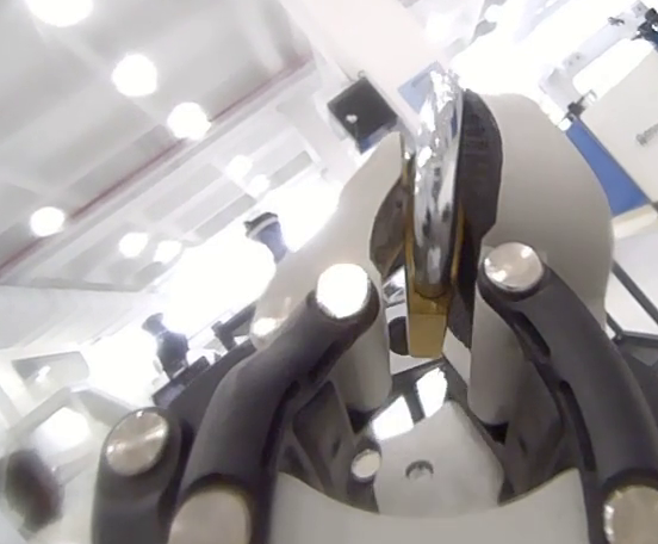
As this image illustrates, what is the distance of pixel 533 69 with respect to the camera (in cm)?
550.5

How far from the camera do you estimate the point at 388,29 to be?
8.782ft

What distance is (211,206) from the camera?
641.1 centimetres

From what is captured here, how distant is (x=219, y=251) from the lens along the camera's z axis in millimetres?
6693

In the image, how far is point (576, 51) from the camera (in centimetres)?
526.4

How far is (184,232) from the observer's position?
6.535 metres
